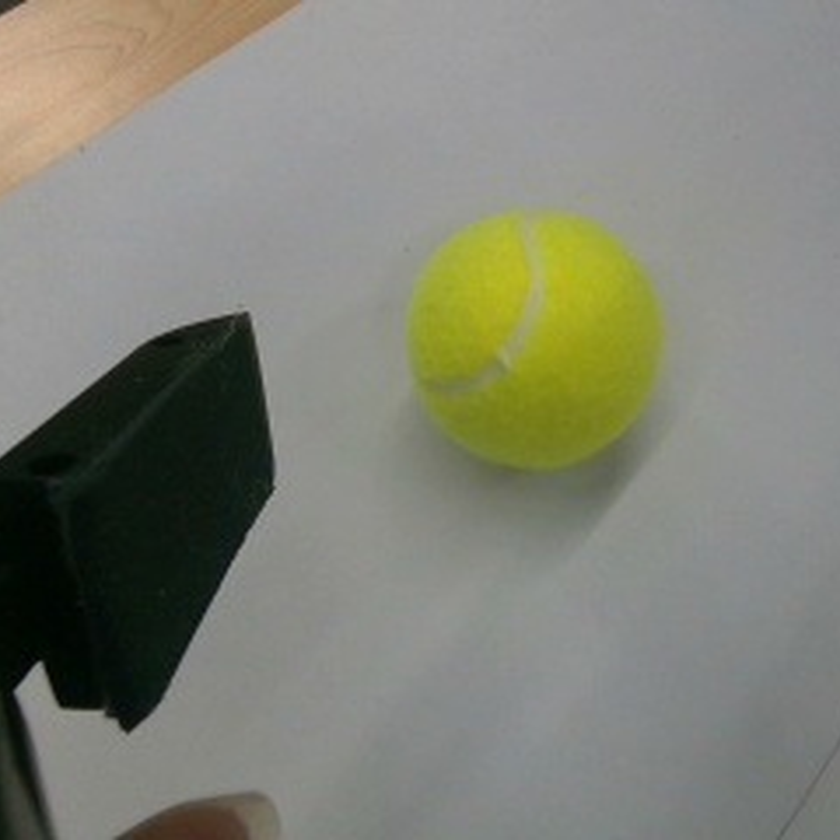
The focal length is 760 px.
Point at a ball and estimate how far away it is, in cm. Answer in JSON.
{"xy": [533, 337], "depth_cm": 16.7}
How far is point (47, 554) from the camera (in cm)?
6.5
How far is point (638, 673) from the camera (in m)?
0.197
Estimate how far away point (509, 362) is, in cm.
16.8
